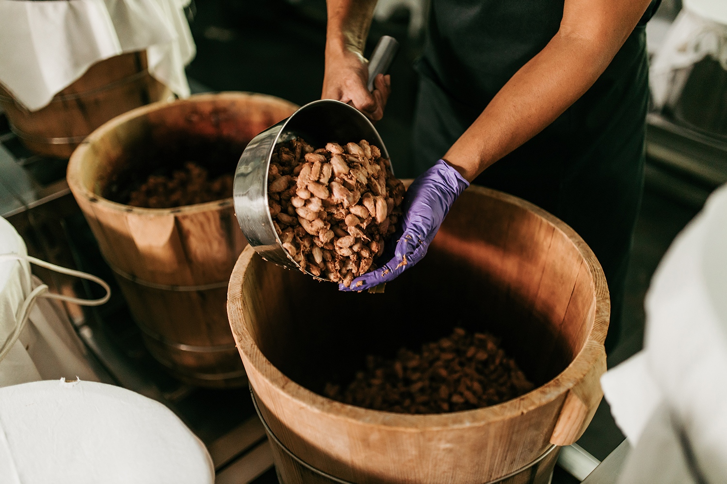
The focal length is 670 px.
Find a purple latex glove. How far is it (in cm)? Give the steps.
Position in the image: (418, 222)
Edges: (363, 289), (453, 168)
Size in pixels = sqrt((453 - 363)^2 + (289 - 168)^2) = 151 px
Actual size: about 17.9 cm
Distance from the camera = focal length * actual size / size in pixels = 670 * 17.9 / 151 = 79.4 cm
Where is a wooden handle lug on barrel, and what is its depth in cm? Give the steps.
Position in the image: (581, 401)
Edges: (562, 444), (603, 345)
Size in pixels = sqrt((603 - 562)^2 + (444 - 345)^2) = 107 px
Actual size: about 10.6 cm
Distance from the camera = focal length * actual size / size in pixels = 670 * 10.6 / 107 = 66.4 cm
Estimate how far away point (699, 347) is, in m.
0.466
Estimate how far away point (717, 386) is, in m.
0.464
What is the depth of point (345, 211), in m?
0.777
